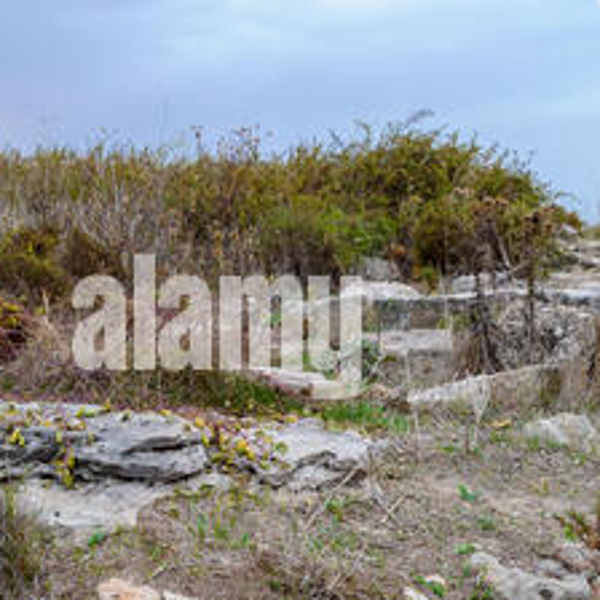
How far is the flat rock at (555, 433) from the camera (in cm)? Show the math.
Edge pixels: (523, 425), (597, 434)
Real size ≈ 35.6 cm
Size in pixels = sqrt((597 - 523)^2 + (434 - 425)^2) = 75 px
Focal length ≈ 810 px
Distance = focal length * real size / size in pixels = 810 * 35.6 / 75 = 384.5 cm
